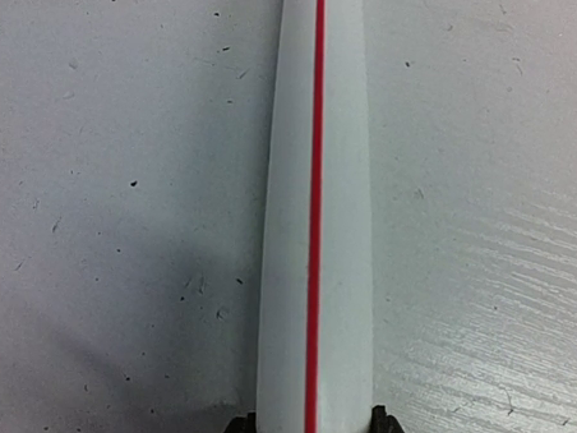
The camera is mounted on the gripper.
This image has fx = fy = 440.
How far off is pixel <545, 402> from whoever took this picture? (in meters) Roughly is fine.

approx. 0.09m

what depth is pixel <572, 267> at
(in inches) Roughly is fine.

approx. 4in

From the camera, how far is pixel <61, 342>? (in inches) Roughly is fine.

approx. 4in

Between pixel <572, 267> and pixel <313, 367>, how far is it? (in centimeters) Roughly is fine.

approx. 8cm

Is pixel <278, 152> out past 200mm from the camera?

no

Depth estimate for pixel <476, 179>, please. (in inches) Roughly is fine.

approx. 4in

